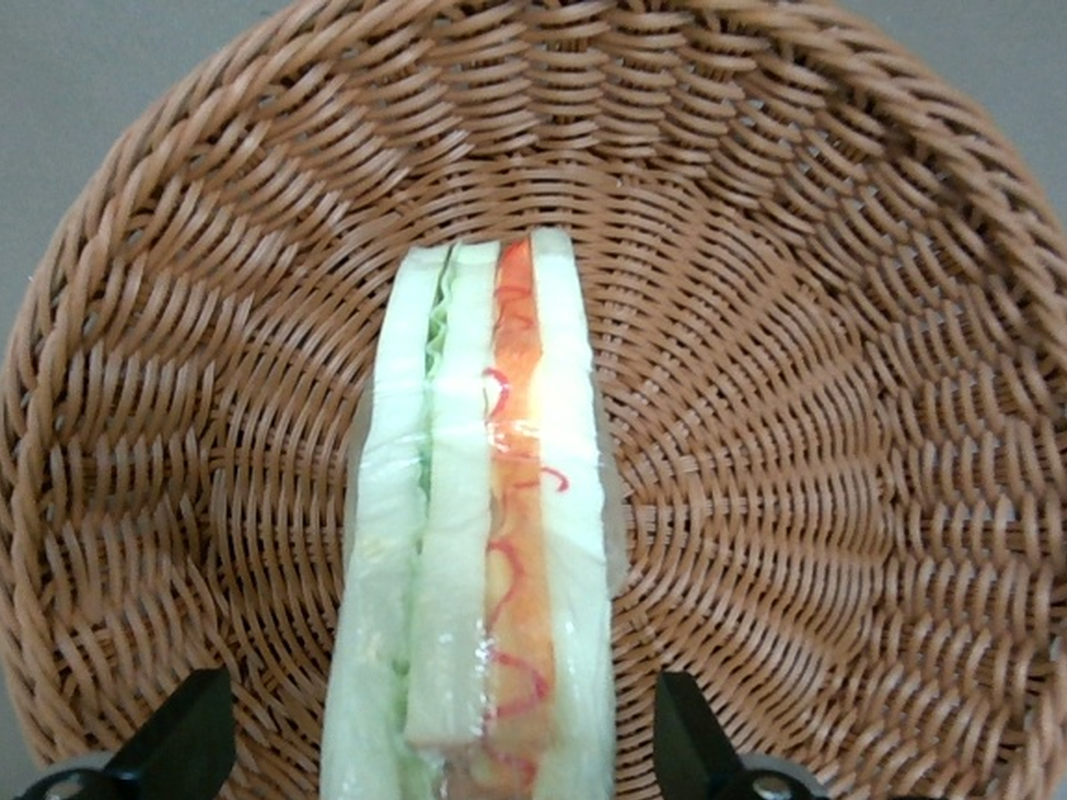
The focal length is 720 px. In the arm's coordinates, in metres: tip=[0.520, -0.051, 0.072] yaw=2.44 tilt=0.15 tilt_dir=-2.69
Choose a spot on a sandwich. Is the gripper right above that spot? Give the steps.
Sandwich: at (470, 559)
Spot straight below the gripper: (448, 685)
Offset right in the picture ~ 0.004 m
Offset up in the picture ~ 0.034 m
Picture right, in the arm's axes = (cos(yaw), sin(yaw)) = (cos(2.44), sin(2.44)) = (-0.764, 0.645)
Picture up, in the arm's axes = (-sin(yaw), cos(yaw)) = (-0.645, -0.764)
Move = offset right * picture right + offset up * picture up = 0.004 * (-0.764, 0.645) + 0.034 * (-0.645, -0.764) = (-0.025, -0.023) m
Goal = tip + move = (0.520, -0.051) + (-0.025, -0.023) = (0.495, -0.074) m
Distance to move = sqrt((-0.025)**2 + (-0.023)**2) = 0.034 m
Lined up (within 0.02 m)? 0.034 >= 0.02, so no
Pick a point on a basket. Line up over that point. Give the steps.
Basket: at (832, 372)
Spot straight below the gripper: (448, 685)
Offset right in the picture ~ 0.120 m
Offset up in the picture ~ 0.075 m
Picture right, in the arm's axes = (cos(yaw), sin(yaw)) = (cos(2.44), sin(2.44)) = (-0.764, 0.645)
Picture up, in the arm's axes = (-sin(yaw), cos(yaw)) = (-0.645, -0.764)
Move = offset right * picture right + offset up * picture up = 0.120 * (-0.764, 0.645) + 0.075 * (-0.645, -0.764) = (-0.140, 0.020) m
Goal = tip + move = (0.520, -0.051) + (-0.140, 0.020) = (0.380, -0.031) m
Distance to move = sqrt((-0.140)**2 + 0.020**2) = 0.141 m
Lined up before moving (within 0.02 m)? 0.141 >= 0.02, so no
